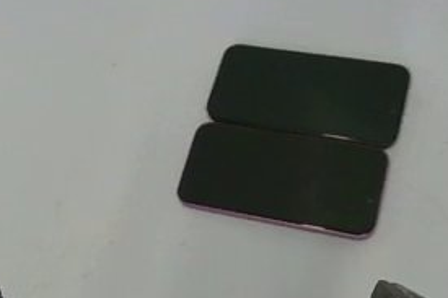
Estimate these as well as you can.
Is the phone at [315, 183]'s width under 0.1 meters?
Yes.
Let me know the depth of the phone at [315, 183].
Roughly 0.450 meters.
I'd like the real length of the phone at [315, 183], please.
Roughly 0.143 meters.
